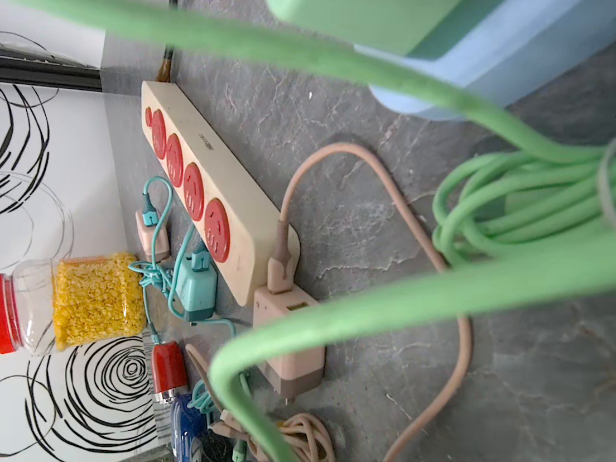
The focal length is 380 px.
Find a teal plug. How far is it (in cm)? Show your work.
Pixel: (195, 282)
Edges: (196, 250), (196, 321)
Apparent size = 321 - 250 = 71 px
Physical size ≈ 6.2 cm
Depth = focal length × physical size / apparent size = 380 × 6.2 / 71 = 33.2 cm
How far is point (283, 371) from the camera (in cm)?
18.9
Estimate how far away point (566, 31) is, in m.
0.076
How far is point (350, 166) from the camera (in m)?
0.168
